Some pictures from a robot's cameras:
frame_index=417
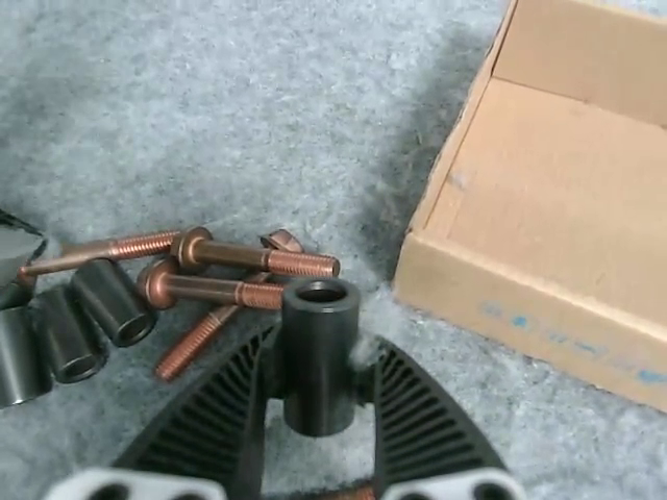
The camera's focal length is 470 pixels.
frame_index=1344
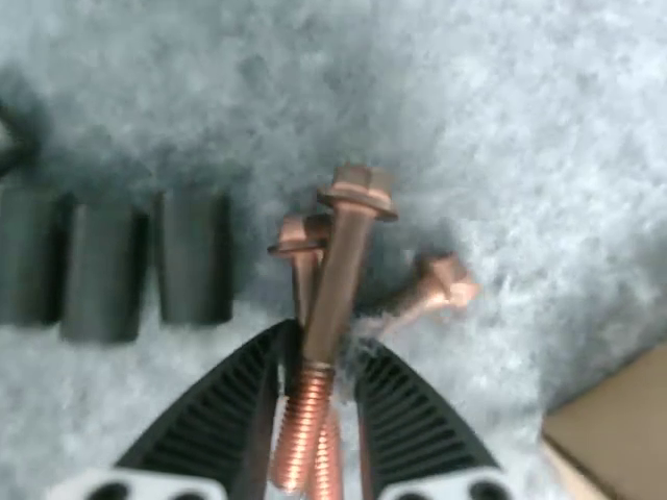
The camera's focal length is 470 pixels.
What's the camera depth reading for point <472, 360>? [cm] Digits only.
13.9

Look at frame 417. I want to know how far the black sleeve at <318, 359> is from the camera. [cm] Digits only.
11.3

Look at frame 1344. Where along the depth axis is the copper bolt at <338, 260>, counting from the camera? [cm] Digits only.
10.6

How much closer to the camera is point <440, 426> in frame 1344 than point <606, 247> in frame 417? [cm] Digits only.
11.6

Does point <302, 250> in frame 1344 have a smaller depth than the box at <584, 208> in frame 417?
Yes.

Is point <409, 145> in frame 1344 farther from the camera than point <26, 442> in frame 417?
No.

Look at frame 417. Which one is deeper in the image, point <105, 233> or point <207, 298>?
point <105, 233>

